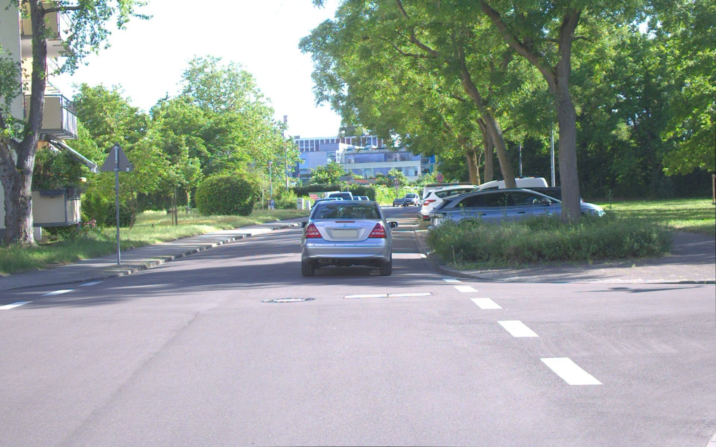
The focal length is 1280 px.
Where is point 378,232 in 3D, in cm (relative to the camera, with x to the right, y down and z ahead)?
(40, 24, 2258)

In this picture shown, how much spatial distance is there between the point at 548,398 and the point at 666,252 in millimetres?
16141

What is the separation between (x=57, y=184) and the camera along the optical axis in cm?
3756

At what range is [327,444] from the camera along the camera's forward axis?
801 centimetres

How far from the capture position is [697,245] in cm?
2860

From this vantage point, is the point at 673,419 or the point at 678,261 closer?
the point at 673,419

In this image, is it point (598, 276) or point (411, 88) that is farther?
point (411, 88)

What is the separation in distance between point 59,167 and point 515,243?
685 inches

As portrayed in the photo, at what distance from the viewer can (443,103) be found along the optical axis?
2163 inches

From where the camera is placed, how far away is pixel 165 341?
45.3 ft

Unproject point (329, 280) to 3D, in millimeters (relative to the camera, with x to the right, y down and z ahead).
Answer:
(-477, 1105, 22961)

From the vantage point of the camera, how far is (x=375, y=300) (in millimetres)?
18063

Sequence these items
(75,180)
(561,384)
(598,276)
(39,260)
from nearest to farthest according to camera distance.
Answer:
(561,384)
(598,276)
(39,260)
(75,180)

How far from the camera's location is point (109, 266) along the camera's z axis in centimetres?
3077

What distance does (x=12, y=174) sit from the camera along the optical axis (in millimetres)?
34895

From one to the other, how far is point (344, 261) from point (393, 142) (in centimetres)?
4972

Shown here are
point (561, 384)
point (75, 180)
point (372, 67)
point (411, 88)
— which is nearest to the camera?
point (561, 384)

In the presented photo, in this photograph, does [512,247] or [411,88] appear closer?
[512,247]

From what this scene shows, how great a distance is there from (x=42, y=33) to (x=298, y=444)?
1252 inches

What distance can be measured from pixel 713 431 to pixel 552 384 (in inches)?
81.9

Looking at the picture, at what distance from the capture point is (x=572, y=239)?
2479cm

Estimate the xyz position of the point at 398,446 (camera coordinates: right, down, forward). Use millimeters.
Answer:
(264, 1384, 7797)

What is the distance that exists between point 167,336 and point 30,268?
586 inches
